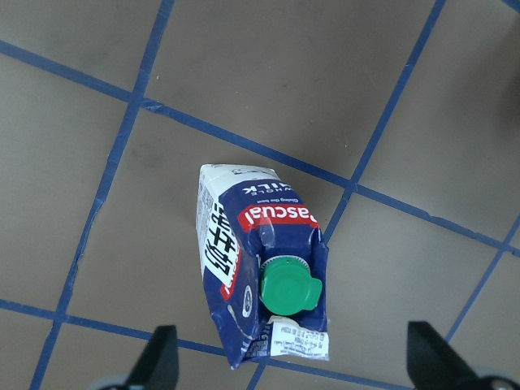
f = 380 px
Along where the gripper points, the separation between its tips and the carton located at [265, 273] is 2 inches.
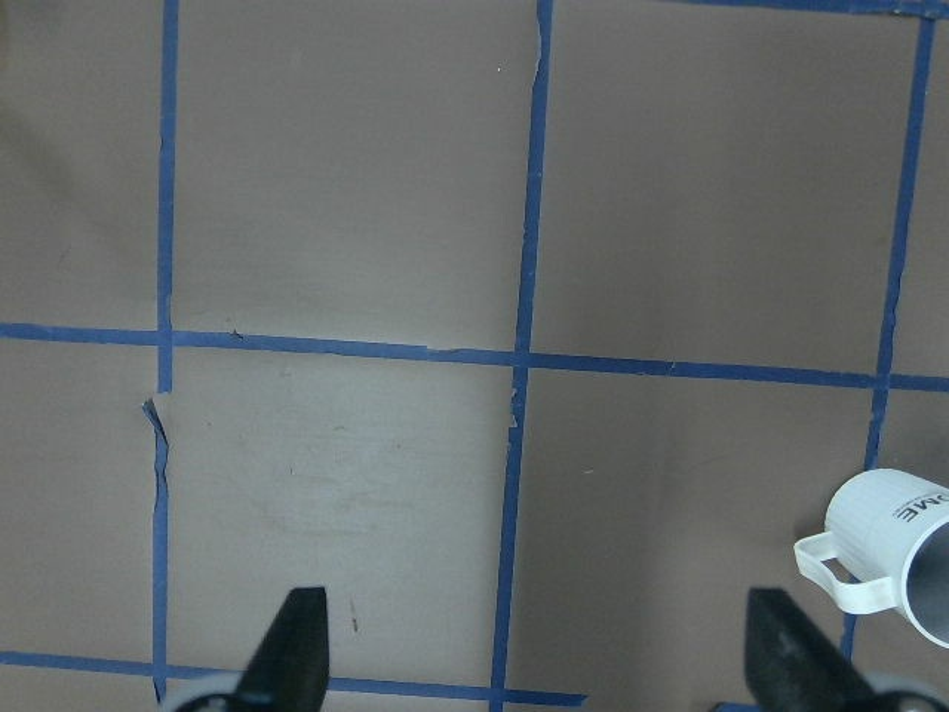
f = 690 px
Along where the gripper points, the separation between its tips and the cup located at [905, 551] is 8 inches.
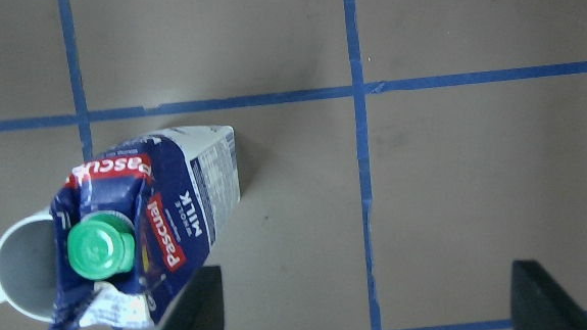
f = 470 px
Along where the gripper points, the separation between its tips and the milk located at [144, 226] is 3 inches.
